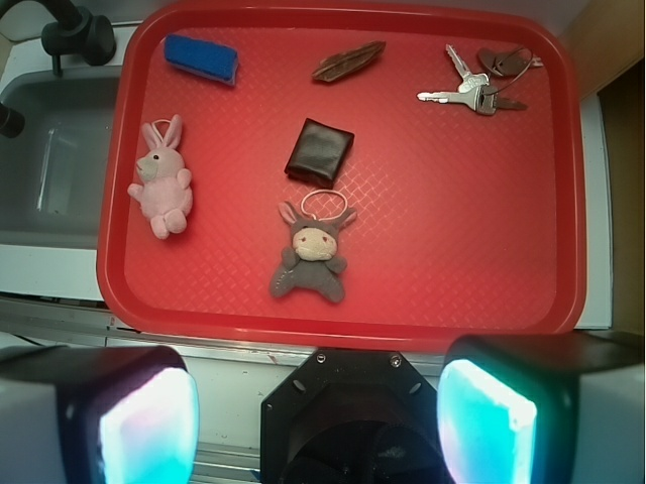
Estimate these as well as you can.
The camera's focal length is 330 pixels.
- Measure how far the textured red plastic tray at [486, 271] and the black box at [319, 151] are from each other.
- 176 mm
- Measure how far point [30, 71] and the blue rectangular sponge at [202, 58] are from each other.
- 201 mm
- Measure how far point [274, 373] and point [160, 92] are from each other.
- 279 mm
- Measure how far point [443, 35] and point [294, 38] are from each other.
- 142 mm
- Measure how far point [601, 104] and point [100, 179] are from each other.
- 492 mm
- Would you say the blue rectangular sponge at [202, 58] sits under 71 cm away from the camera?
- Yes
